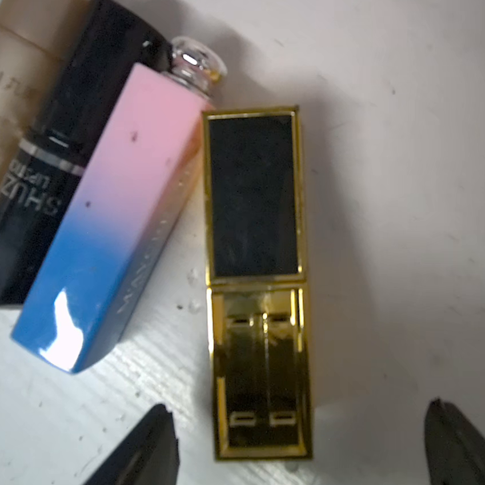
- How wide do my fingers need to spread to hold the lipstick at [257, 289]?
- About 22 millimetres
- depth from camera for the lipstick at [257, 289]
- About 87 millimetres
